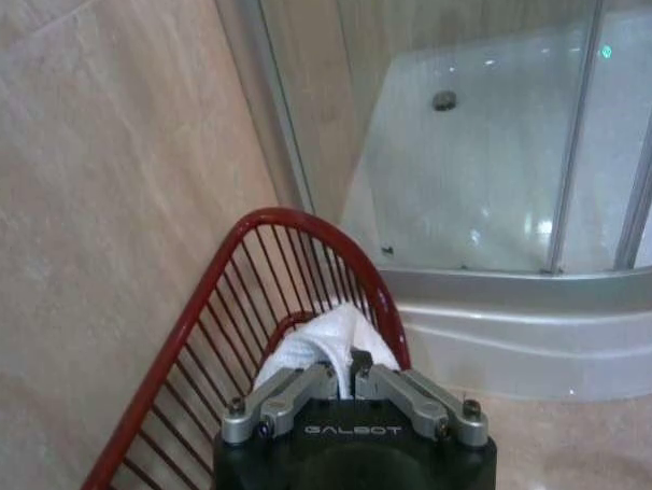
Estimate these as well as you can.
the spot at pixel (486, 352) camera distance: 51.1 cm
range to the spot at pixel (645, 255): 43.4 cm
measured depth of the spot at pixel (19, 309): 22.0 cm
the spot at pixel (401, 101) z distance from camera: 40.2 cm
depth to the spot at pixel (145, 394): 29.4 cm
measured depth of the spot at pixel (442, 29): 35.2 cm
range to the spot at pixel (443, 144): 41.3 cm
